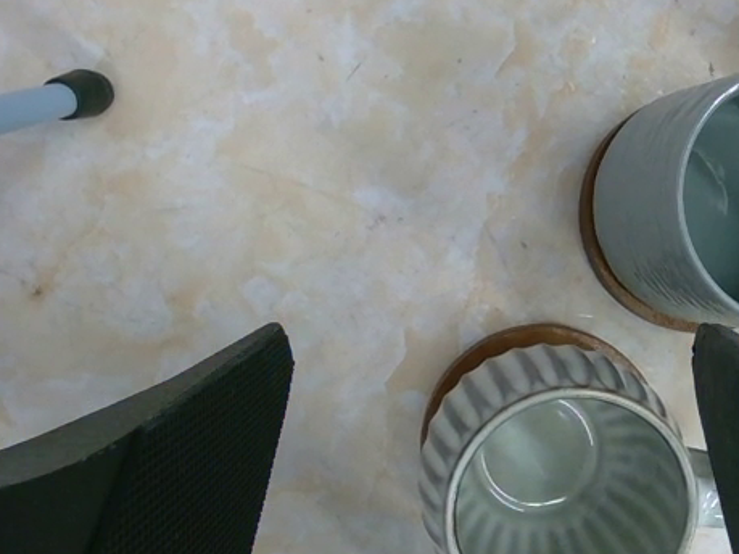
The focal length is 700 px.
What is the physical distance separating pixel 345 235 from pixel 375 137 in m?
0.046

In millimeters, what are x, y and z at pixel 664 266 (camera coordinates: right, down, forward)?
(104, -4, 233)

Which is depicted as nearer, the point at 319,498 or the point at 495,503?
the point at 495,503

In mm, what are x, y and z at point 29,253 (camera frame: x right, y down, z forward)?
(-144, -11, 328)

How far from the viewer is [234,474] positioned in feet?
0.397

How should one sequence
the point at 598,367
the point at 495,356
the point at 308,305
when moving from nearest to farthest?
the point at 598,367 → the point at 495,356 → the point at 308,305

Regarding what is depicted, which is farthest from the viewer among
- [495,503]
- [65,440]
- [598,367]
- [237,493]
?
[495,503]

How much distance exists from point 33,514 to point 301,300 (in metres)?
0.248

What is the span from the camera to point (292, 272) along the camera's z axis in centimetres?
31.9

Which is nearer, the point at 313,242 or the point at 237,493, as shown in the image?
the point at 237,493

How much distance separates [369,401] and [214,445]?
0.679 ft

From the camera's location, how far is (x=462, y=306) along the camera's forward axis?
0.313 m

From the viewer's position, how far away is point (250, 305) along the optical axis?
0.321 m

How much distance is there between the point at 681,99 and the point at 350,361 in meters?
0.178

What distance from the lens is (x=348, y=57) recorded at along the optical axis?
315mm

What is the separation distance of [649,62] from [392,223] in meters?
0.141

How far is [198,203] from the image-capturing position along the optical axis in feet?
1.055

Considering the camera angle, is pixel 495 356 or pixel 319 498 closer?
pixel 495 356

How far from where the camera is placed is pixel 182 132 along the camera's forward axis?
0.322m

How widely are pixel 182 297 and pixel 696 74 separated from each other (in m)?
0.255

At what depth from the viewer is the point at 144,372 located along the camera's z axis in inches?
12.78

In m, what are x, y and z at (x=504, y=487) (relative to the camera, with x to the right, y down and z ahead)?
(0.059, 0.091, 0.300)

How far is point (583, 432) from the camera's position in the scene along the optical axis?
0.296 meters
